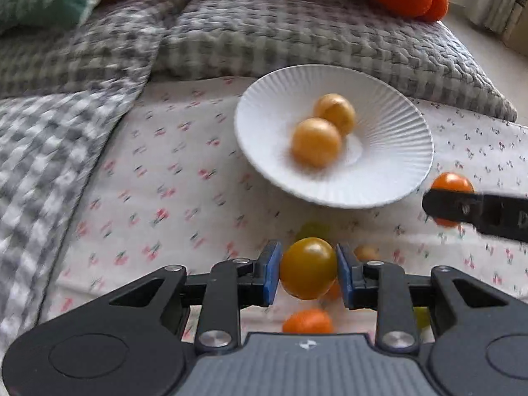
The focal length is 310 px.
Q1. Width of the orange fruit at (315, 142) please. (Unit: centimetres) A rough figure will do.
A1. 5 cm

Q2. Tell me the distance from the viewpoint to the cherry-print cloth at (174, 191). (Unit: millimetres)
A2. 282 mm

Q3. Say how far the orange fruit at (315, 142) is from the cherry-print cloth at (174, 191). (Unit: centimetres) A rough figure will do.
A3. 14 cm

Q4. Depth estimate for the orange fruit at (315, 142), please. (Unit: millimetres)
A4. 292 mm

